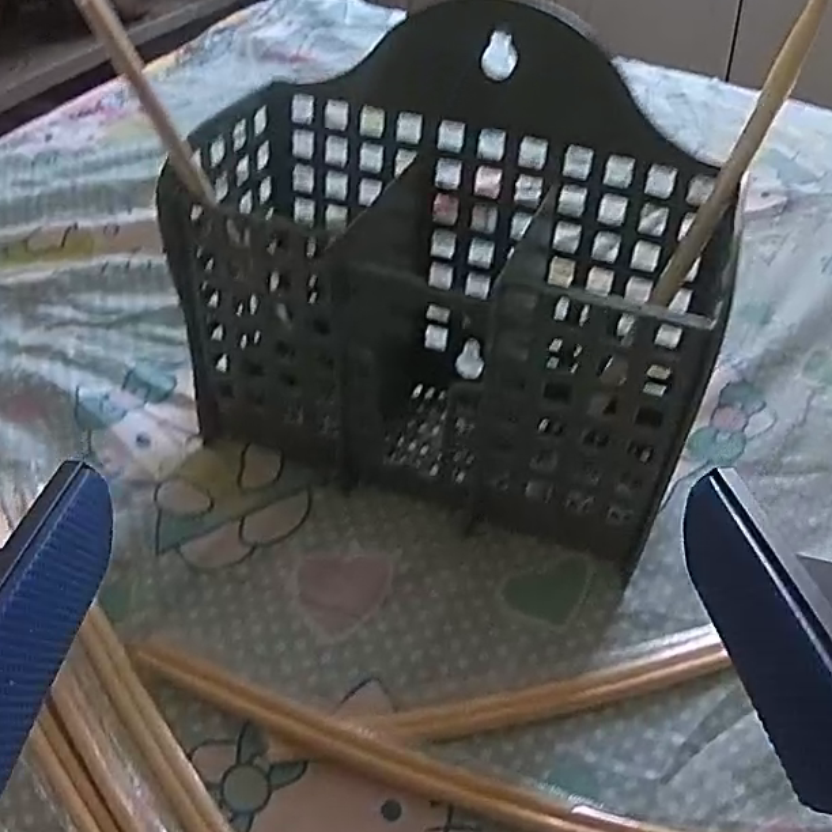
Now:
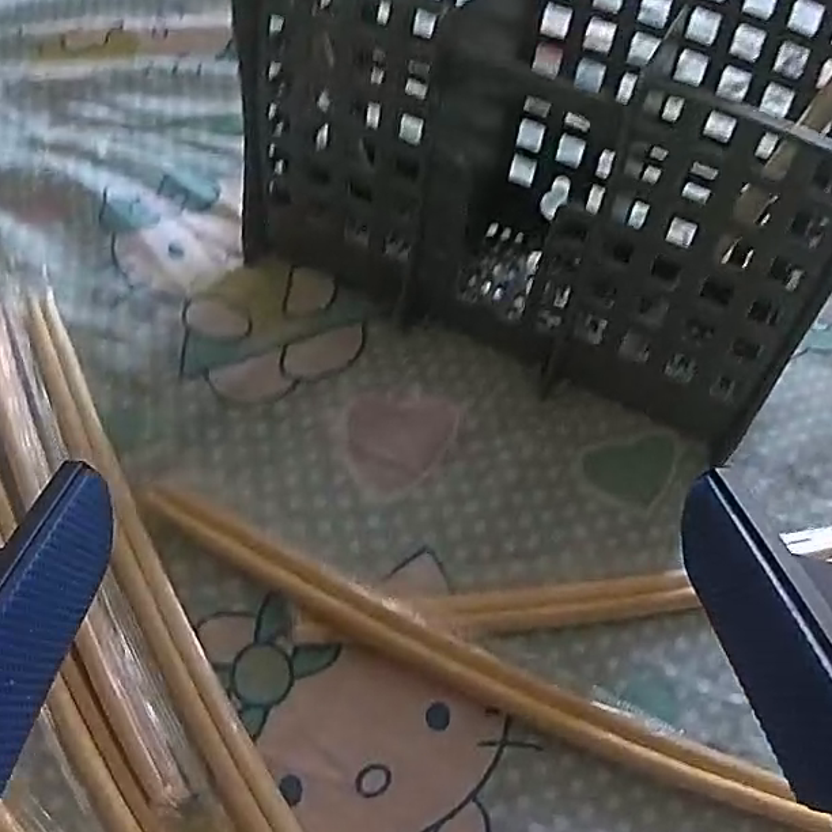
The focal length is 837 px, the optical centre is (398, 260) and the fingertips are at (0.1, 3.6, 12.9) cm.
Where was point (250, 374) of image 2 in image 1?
[214, 544]
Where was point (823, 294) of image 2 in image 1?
[683, 431]
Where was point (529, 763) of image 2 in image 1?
out of view
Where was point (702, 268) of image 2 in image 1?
[582, 422]
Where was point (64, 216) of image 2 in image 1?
[44, 415]
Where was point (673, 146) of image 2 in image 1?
[537, 329]
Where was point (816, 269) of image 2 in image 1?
[674, 414]
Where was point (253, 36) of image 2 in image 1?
[183, 257]
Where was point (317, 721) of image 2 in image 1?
[292, 821]
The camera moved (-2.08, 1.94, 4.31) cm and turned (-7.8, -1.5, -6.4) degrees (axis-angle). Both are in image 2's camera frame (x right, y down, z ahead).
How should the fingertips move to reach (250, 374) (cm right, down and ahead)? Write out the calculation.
Same point in image 1: (214, 544)
Lens distortion: too large to triangulate
Depth by eye ~ 23.9 cm
Right of the camera = (x - centre x) * depth / focal length = (250 - 398) * 23.9 / 837 = -4.2 cm
Down from the camera = (y - centre y) * depth / focal length = (374 - 260) * 23.9 / 837 = 3.3 cm
Offset = (right, down, depth) - fingertips = (-4.2, 3.3, 23.9) - (0.1, 3.6, 12.9) = (-4.3, -0.3, 11.0) cm
If I closed now, would that point be between the fingertips? no
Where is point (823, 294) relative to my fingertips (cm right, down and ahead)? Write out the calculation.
Same point in image 1: (683, 431)
Lens distortion: too large to triangulate
Depth by eye ~ 18.7 cm
Right of the camera ~ 10.5 cm
Down from the camera ~ 0.8 cm
Offset = (right, down, depth) - fingertips = (10.5, 0.8, 18.7) - (0.1, 3.6, 12.9) = (10.4, -2.8, 5.8) cm
If I closed now, would that point be between the fingertips? no
